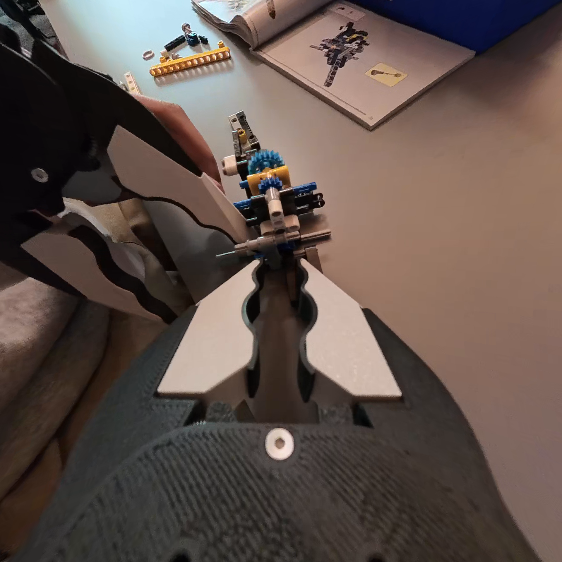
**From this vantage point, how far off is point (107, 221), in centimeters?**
Roughly 21.9 centimeters.

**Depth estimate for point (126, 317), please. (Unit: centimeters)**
Depth: 21.6 centimeters.

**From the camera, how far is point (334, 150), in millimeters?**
207 millimeters, roughly.

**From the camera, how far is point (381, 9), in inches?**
The camera is 10.3 inches from point (381, 9).

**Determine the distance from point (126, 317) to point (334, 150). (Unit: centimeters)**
~24.0 centimeters

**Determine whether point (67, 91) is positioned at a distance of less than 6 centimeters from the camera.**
no

